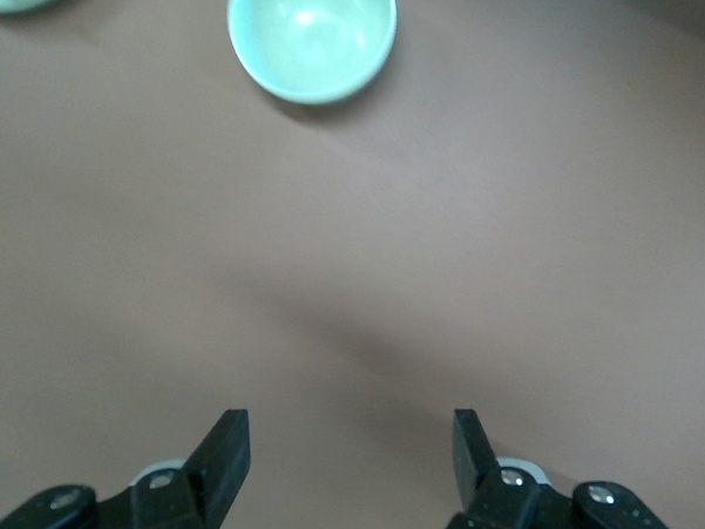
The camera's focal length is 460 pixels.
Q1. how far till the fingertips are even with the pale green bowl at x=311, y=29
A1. 26.2 cm

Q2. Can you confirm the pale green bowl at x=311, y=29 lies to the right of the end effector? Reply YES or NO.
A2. NO

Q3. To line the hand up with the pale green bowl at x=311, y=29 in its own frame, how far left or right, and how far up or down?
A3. 5.1 cm to the left, then 24.1 cm up

